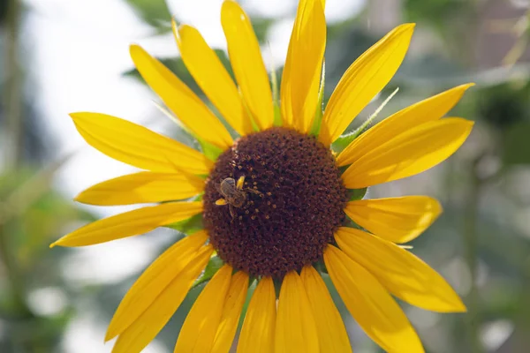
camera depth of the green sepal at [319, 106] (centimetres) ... 29.3
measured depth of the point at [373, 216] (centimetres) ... 27.4
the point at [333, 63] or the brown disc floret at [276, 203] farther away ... point at [333, 63]
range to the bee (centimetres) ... 28.7
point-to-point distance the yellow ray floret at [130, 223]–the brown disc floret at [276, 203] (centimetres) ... 4.7
